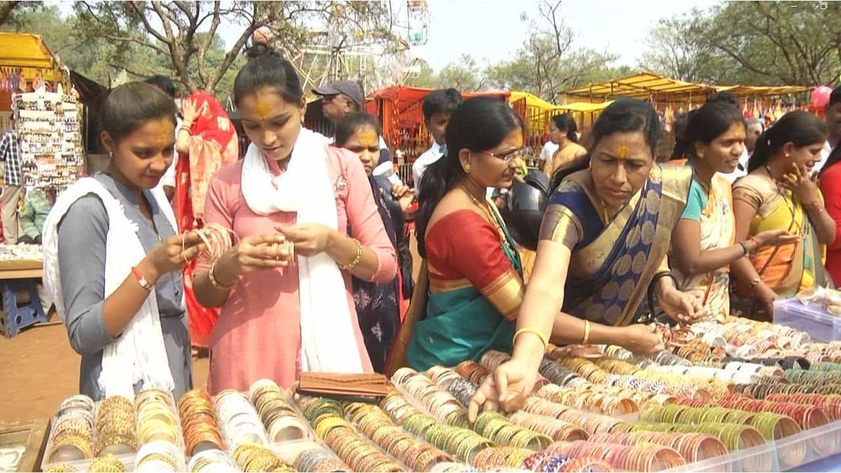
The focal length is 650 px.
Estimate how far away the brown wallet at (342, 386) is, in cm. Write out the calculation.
Edges: (296, 385), (388, 386)
Physical span ≈ 24.2 cm
Apparent span = √((388 - 296)² + (386 - 385)²) = 92 px
Depth = focal length × physical span / apparent span = 650 × 24.2 / 92 = 171.0 cm
